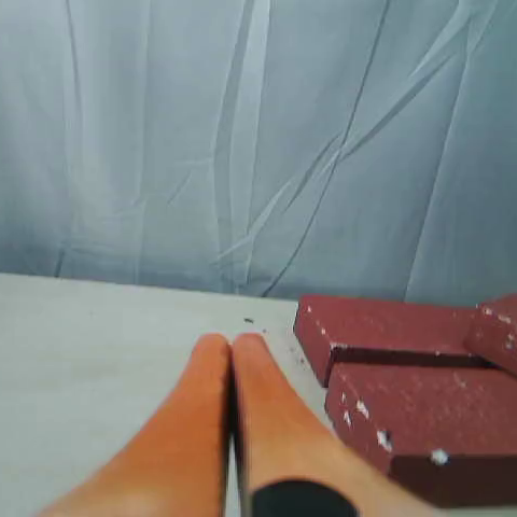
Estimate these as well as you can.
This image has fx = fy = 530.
The gripper-frame move from the fingertips to the brick located at (466, 436) is nineteen centimetres to the right, twenty-three centimetres down and twenty-four centimetres forward.
